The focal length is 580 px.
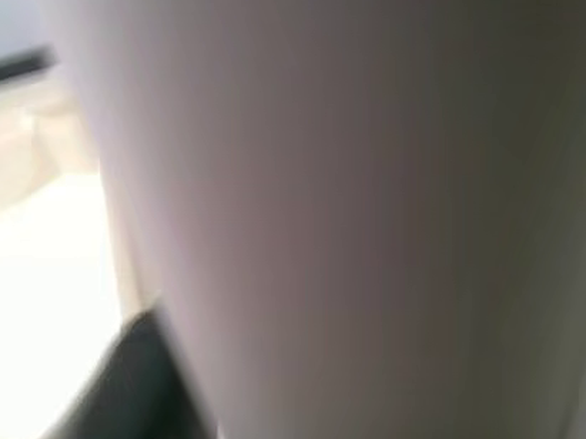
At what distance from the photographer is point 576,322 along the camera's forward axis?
0.06m

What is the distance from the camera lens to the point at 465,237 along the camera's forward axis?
0.05 meters

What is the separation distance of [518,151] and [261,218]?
0.03 metres

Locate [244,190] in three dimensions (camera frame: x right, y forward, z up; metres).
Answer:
(-0.005, 0.057, 0.003)

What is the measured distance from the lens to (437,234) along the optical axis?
5.3 cm

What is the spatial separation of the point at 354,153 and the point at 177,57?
0.061 ft

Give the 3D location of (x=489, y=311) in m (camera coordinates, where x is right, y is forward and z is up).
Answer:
(0.019, 0.056, -0.009)

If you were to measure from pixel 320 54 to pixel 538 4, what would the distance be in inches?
0.70

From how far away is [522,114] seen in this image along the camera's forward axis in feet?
0.16

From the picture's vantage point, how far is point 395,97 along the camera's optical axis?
4.9cm

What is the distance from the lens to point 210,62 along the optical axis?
0.173 feet

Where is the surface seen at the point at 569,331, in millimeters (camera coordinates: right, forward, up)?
(29, 59, -12)

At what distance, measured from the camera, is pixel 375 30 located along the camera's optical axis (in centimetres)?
4.7

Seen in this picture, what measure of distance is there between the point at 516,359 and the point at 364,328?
0.053 feet

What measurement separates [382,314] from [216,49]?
1.16 inches

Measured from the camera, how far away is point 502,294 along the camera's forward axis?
0.181ft

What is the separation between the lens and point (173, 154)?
59mm

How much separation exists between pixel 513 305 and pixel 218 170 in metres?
0.03
